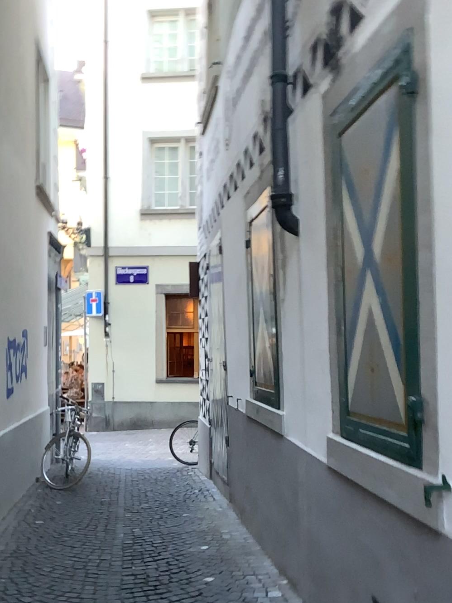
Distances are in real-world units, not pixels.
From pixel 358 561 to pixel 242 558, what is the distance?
1891 mm

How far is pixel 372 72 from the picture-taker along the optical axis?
2.95 metres

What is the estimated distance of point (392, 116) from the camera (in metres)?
2.73

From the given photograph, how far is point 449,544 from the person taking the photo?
2.21 m

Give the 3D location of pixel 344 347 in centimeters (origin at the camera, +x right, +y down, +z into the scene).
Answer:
(55, 21, 335)

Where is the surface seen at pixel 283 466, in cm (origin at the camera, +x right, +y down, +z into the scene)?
(36, 104, 453)

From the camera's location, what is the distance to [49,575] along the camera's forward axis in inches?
176

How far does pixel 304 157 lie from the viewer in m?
3.95

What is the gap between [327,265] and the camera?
3.60 metres

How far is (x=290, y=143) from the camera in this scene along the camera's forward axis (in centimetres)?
420

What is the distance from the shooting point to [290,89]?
161 inches

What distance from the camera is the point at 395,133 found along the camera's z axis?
106 inches

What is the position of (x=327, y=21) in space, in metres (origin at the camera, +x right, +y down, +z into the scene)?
(0.48, -1.33, 3.54)
